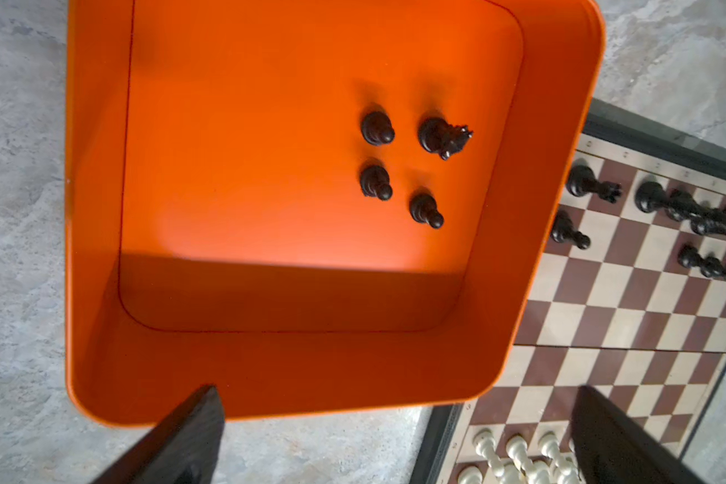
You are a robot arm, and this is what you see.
Horizontal move in the image needed to bring the orange tray at pixel (272, 6) to the black pawn at pixel (424, 205): right.
Vertical direction of the orange tray at pixel (272, 6) from the black pawn at pixel (424, 205) in the frame: up
